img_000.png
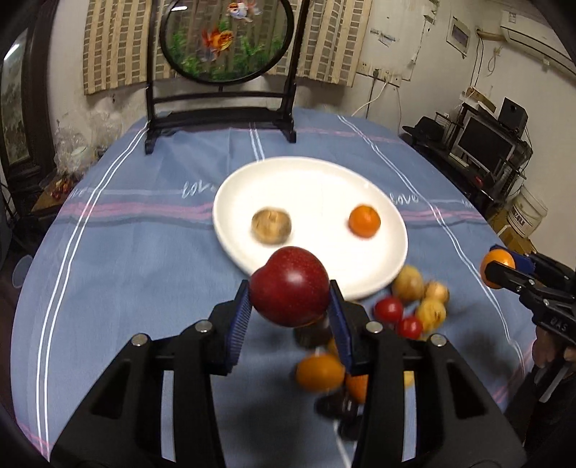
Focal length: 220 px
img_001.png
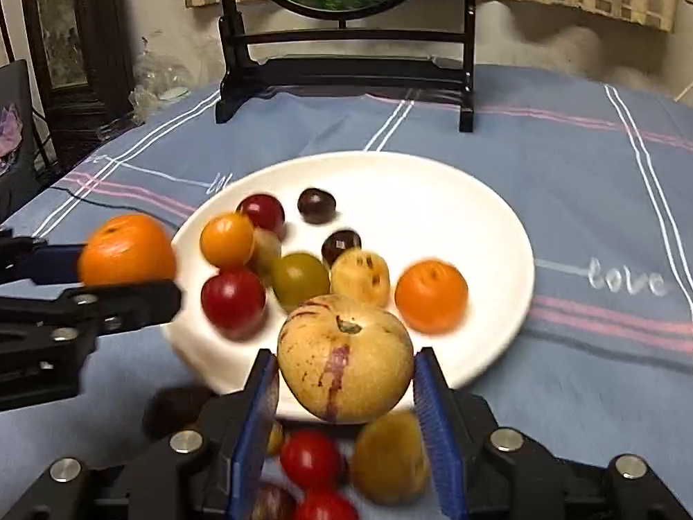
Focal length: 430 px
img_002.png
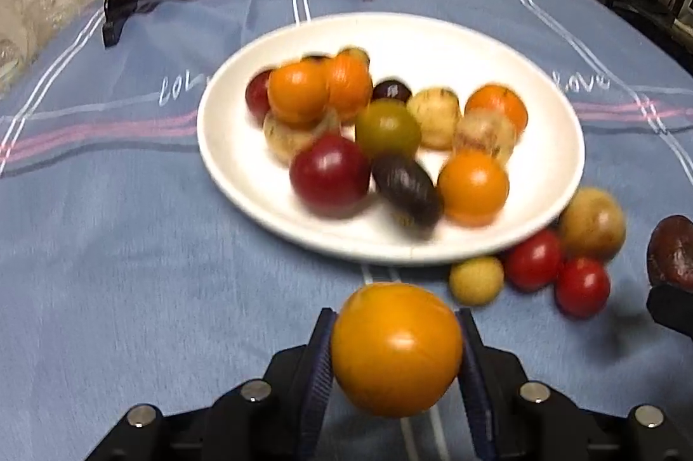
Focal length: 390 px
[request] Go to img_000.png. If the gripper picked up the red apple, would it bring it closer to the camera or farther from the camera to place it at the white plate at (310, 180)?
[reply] farther
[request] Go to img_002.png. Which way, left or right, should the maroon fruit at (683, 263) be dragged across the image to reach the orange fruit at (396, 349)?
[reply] left
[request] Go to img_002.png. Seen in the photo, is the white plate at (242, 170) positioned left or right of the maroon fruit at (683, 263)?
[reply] left
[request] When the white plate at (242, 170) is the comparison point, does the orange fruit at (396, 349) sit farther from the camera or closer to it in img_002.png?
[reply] closer
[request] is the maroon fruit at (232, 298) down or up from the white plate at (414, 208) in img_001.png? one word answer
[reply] down
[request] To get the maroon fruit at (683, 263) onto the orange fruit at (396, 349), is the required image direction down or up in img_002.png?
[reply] down
